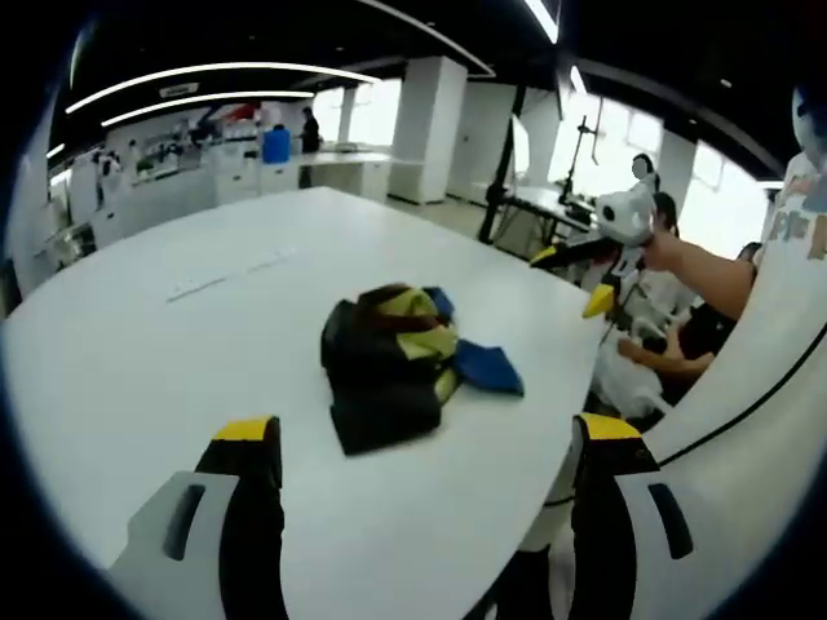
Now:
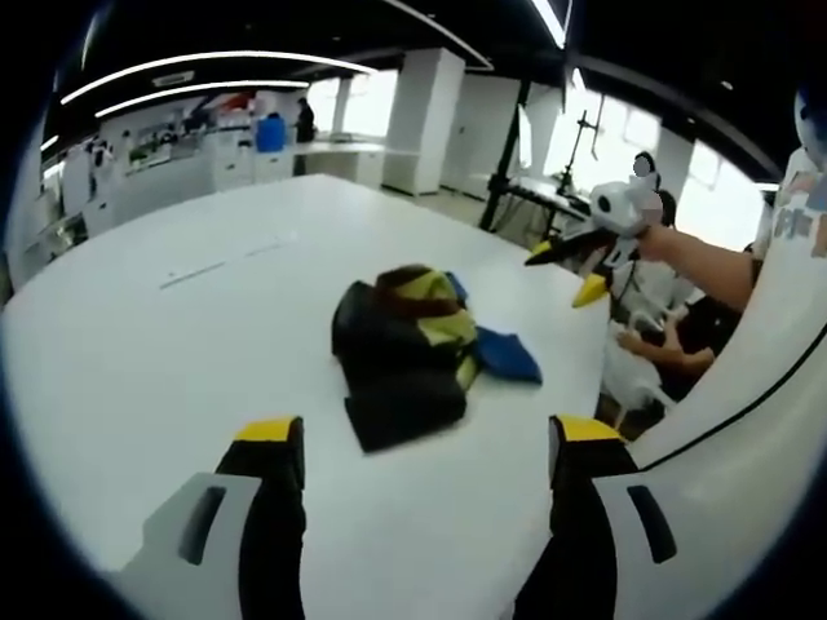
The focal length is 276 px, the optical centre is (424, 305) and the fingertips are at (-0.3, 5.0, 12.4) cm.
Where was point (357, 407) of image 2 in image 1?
[341, 415]
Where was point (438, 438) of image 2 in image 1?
[417, 445]
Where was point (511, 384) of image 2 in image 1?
[491, 396]
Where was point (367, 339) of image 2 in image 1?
[350, 354]
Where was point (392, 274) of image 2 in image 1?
[374, 293]
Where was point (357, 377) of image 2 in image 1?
[341, 388]
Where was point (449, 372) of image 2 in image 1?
[427, 385]
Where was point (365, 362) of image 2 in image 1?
[348, 374]
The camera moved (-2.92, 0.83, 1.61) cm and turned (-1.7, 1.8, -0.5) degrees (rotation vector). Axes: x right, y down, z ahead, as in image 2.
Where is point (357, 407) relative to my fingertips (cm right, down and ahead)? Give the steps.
Match in image 1: (341, 415)
Lens distortion: too large to triangulate
Depth by eye ≈ 21.6 cm
Right of the camera ≈ -5.6 cm
Down from the camera ≈ 8.6 cm
From the fingertips = (right, down, depth) - fingertips = (-5.6, 8.6, 21.6) - (-0.3, 5.0, 12.4) = (-5.3, 3.6, 9.2) cm
Is that point where the fingertips would close? no
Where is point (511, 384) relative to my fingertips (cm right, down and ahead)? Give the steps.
Match in image 1: (491, 396)
Lens distortion: small
Without the rotation = (491, 396) rotated by (1.7, -1.8, 0.5) degrees = (481, 387)
Shift in x = 481 - 511 = -30 px
Pixels from centre = 481 - 424 = 57 px
Depth = (focal length * move right - pixels from centre * move ahead) / shift = (276 * (-2.92) - 57 * 1.61) / (-30) = (-805.92 - 91.77) / (-30) = -897.69 / (-30) = 29.9 cm
Right of the camera ≈ 10.1 cm
Down from the camera ≈ 9.2 cm
From the fingertips = (right, down, depth) - fingertips = (10.1, 9.2, 29.9) - (-0.3, 5.0, 12.4) = (10.4, 4.2, 17.5) cm
Is that point where the fingertips would close? no
